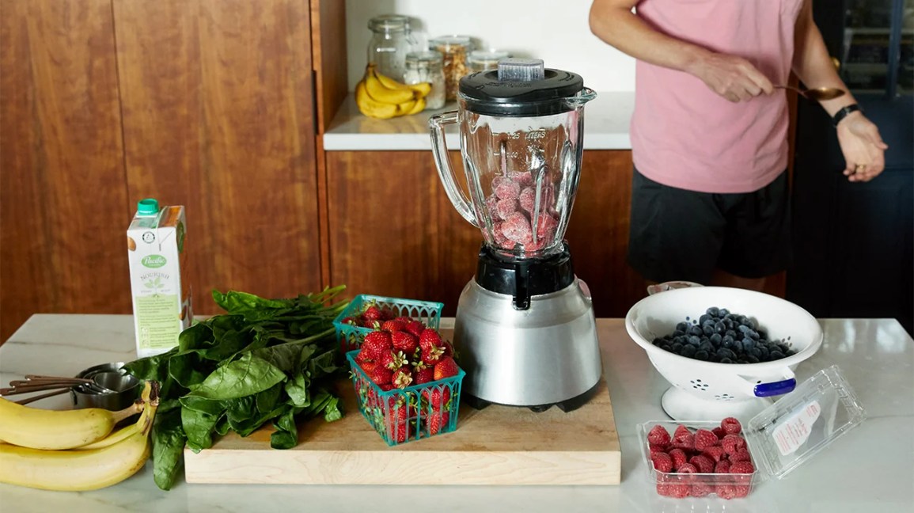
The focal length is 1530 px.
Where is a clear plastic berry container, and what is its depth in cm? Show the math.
Location: (767, 437)
Edge pixels: (654, 487), (856, 400)
Size in pixels = √((856 - 654)² + (487 - 400)²) = 220 px
True size ≈ 23.9 cm
Depth = focal length · true size / size in pixels = 1530 · 23.9 / 220 = 166.2 cm
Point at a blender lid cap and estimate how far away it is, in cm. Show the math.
Location: (520, 89)
Edge pixels: (460, 90), (583, 88)
Size in pixels = √((583 - 460)² + (90 - 88)²) = 123 px
True size ≈ 13.7 cm
Depth = focal length · true size / size in pixels = 1530 · 13.7 / 123 = 170.4 cm
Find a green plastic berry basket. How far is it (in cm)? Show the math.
Location: (407, 406)
Edge pixels: (355, 396), (457, 413)
Size in pixels = √((457 - 355)² + (413 - 396)²) = 103 px
True size ≈ 11.2 cm
Depth = focal length · true size / size in pixels = 1530 · 11.2 / 103 = 166.4 cm
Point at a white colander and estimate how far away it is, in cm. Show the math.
Location: (713, 377)
Edge pixels: (629, 335), (812, 355)
Size in pixels = √((812 - 629)² + (355 - 335)²) = 184 px
True size ≈ 21.0 cm
Depth = focal length · true size / size in pixels = 1530 · 21.0 / 184 = 174.6 cm
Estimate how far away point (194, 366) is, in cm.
172.2
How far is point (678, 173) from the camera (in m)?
2.357
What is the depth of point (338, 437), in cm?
167.8
